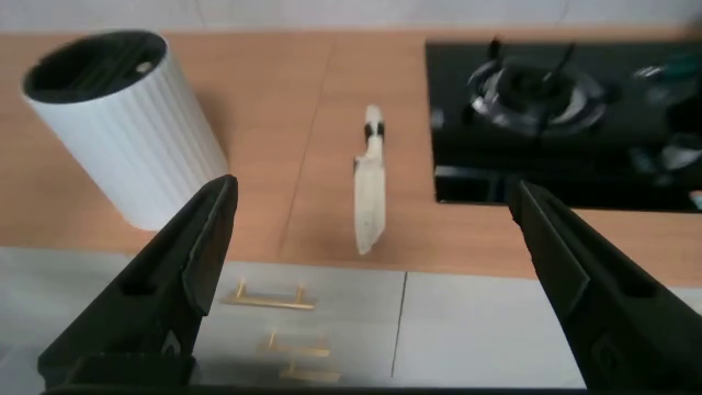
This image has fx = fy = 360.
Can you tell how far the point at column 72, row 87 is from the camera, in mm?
Around 357 mm
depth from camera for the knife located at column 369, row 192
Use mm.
Around 481 mm
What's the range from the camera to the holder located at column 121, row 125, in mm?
Around 344 mm
